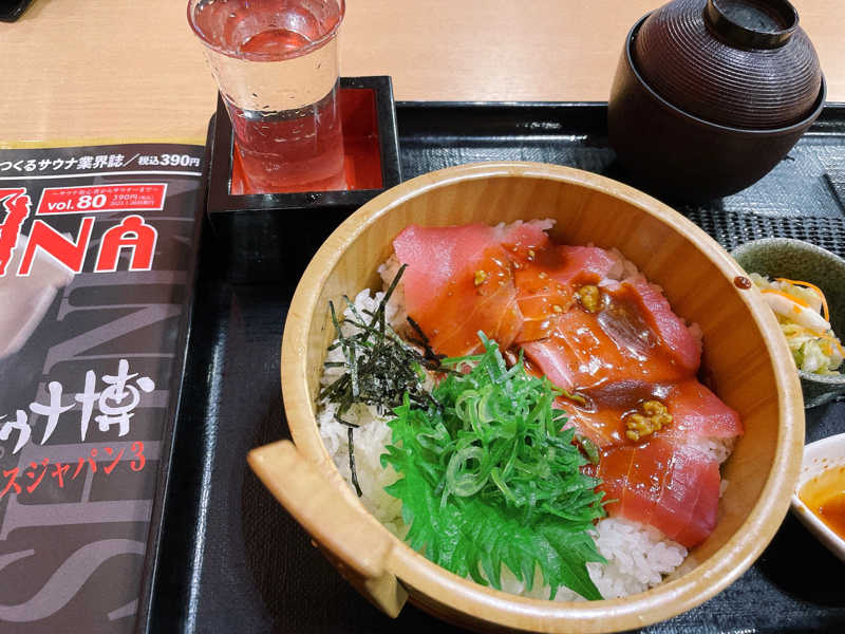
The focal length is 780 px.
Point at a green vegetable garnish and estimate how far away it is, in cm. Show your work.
Location: (495, 479)
Opposite edges: (445, 360), (586, 597)
Span in the image = sqrt((586 - 445)^2 + (597 - 360)^2) = 276 px
Actual span: about 10.9 cm
Distance from the camera = focal length * actual span / span in the image = 780 * 10.9 / 276 = 30.8 cm
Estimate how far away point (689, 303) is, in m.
0.365
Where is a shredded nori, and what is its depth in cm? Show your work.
Location: (378, 366)
Opposite edges: (357, 492), (404, 264)
Span in the image = sqrt((404 - 357)^2 + (492 - 264)^2) = 233 px
Actual span: about 10.1 cm
Distance from the camera = focal length * actual span / span in the image = 780 * 10.1 / 233 = 33.8 cm
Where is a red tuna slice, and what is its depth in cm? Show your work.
Location: (600, 352)
Opposite edges: (524, 343), (689, 371)
Span in the image = sqrt((689 - 524)^2 + (371 - 343)^2) = 167 px
Actual span: about 7.5 cm
Distance from the camera = focal length * actual span / span in the image = 780 * 7.5 / 167 = 35.0 cm
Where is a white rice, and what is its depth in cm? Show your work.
Location: (612, 534)
Opposite edges: (323, 381), (681, 562)
Span in the image = sqrt((681 - 323)^2 + (562 - 381)^2) = 401 px
Actual span: about 16.3 cm
Distance from the camera = focal length * actual span / span in the image = 780 * 16.3 / 401 = 31.7 cm
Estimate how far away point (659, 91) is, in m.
0.390
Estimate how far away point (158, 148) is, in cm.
44.2
